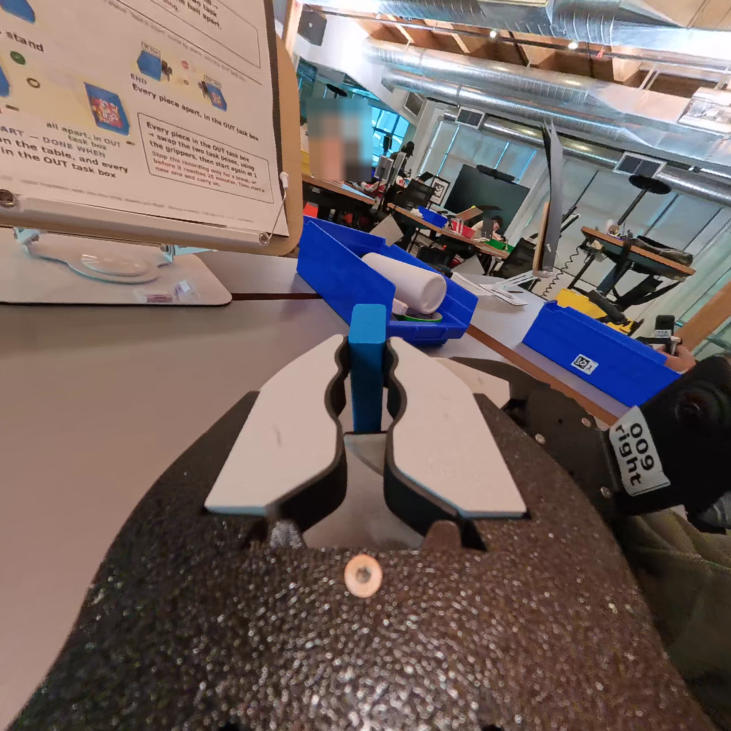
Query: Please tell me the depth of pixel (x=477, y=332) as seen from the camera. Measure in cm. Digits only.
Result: 69.5
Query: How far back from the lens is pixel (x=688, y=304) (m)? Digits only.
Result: 4.663
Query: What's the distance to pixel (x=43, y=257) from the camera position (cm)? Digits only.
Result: 33.0
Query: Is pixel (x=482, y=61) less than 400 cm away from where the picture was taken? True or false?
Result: False
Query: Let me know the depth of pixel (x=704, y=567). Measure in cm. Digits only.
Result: 20.2
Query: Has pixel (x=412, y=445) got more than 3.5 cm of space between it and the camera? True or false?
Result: True
